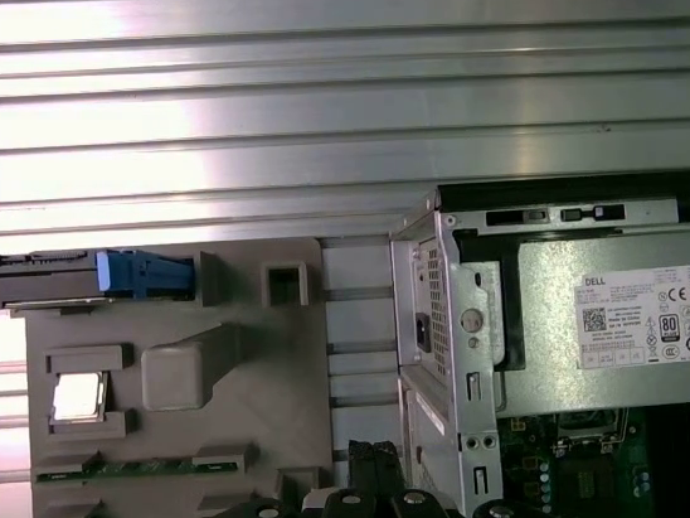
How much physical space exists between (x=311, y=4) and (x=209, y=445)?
13.32 inches

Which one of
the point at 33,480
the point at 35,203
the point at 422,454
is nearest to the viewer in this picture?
the point at 422,454

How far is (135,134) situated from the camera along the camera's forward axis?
373 mm

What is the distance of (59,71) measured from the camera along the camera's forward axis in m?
0.374

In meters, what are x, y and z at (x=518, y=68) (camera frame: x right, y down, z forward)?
(0.134, -0.147, 0.385)

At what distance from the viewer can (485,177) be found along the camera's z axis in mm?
381

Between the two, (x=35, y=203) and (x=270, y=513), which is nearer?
(x=270, y=513)

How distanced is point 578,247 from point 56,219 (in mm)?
353

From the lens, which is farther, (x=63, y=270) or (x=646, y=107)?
(x=646, y=107)

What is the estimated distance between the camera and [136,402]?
358 millimetres

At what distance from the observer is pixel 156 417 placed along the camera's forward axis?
35.7 cm

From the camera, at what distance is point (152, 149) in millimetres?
374

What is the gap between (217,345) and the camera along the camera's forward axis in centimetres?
28.9

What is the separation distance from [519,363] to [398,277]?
16.6cm

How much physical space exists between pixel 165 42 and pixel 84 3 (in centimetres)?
6.8

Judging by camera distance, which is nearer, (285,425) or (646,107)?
(285,425)

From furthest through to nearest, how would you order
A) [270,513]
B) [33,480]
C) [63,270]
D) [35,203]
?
[35,203], [33,480], [63,270], [270,513]

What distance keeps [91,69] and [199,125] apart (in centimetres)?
9.2

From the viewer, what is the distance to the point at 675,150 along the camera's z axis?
0.386 meters

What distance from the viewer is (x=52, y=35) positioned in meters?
0.375

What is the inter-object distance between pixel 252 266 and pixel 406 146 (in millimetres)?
146

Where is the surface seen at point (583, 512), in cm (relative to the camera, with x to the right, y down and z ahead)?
(17.2, 18.2, 35.2)

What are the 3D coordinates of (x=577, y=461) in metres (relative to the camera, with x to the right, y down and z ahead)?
(0.167, 0.145, 0.353)
